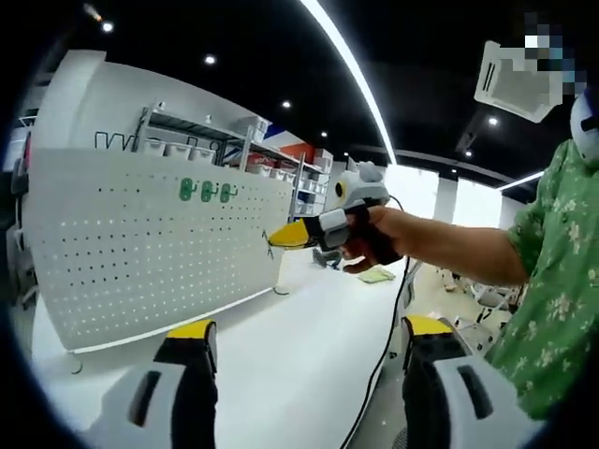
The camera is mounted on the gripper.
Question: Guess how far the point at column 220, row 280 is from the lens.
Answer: 0.462m.

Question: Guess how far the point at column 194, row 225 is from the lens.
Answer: 0.369m.

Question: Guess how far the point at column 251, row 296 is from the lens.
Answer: 0.588m.

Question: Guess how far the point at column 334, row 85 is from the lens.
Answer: 2.521m.

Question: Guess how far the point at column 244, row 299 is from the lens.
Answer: 0.558m.

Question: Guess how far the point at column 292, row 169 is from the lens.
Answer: 4.347m.

